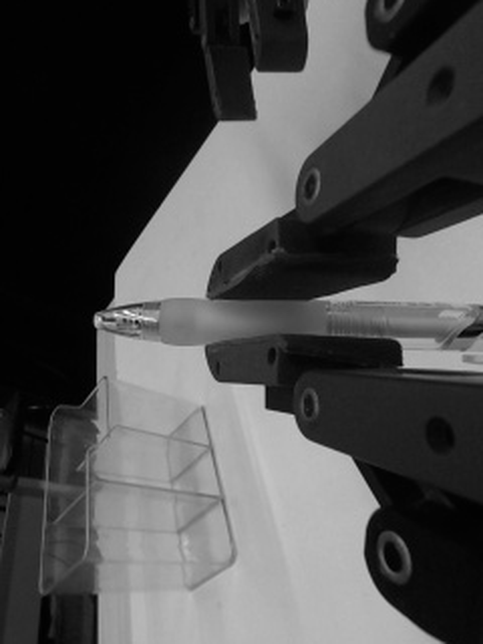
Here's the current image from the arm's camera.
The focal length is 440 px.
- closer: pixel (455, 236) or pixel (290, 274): Pixel (290, 274)
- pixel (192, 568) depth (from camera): 26 cm
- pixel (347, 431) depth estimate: 6 cm
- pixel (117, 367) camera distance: 52 cm
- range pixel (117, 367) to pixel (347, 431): 49 cm
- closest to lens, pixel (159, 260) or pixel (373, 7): Pixel (373, 7)
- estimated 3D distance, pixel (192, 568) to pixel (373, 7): 28 cm
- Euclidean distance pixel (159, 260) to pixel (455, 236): 37 cm
